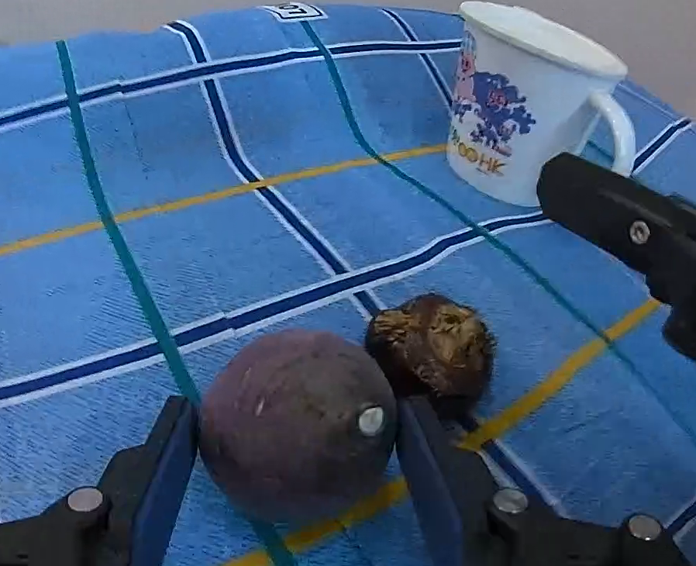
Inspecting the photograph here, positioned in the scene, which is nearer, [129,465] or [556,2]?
[129,465]

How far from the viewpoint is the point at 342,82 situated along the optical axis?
27.4 centimetres

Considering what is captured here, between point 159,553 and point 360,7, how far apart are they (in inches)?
13.56

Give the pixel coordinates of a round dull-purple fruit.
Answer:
[297, 433]

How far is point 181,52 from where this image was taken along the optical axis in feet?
0.77

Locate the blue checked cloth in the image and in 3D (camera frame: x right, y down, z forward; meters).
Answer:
(41, 185), at (-0.149, -0.049, 0.195)

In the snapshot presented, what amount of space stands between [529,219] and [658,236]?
171 millimetres

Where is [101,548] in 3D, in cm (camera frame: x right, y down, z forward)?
(-3.9, 4.4, 6.2)

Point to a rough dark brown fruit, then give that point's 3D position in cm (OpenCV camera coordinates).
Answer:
(432, 344), at (2.7, 1.9, 14.7)

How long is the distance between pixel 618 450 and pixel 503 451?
0.158 ft

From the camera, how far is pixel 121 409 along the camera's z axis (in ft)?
0.44

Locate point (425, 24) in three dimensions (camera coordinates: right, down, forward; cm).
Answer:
(6.4, -19.5, 32.1)

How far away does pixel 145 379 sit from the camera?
14.5 centimetres

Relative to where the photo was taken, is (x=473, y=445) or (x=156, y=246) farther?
(x=156, y=246)

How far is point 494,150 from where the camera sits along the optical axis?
24.2cm

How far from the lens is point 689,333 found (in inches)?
2.55

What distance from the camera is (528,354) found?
176mm

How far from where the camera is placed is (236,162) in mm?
243

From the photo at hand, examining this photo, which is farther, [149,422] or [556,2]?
[556,2]

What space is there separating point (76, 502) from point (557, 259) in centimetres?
22.4
